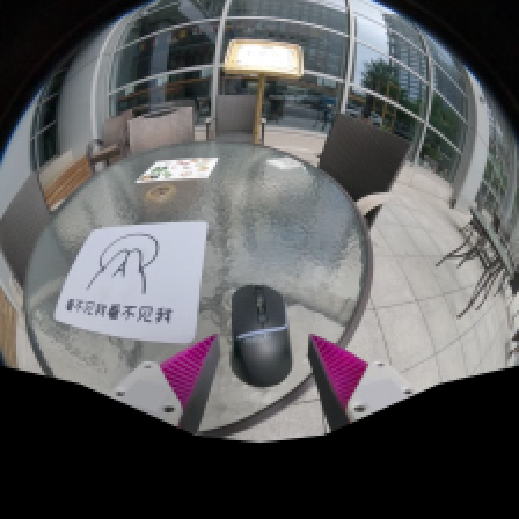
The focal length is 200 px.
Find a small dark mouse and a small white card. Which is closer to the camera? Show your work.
Small dark mouse: at (262, 353), depth ≈ 17.2 cm
Small white card: at (128, 281), depth ≈ 24.5 cm
Depths: 17.2 < 24.5
Closer to the camera: small dark mouse
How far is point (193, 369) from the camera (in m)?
0.100
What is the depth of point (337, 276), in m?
0.285
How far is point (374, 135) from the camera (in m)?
0.829
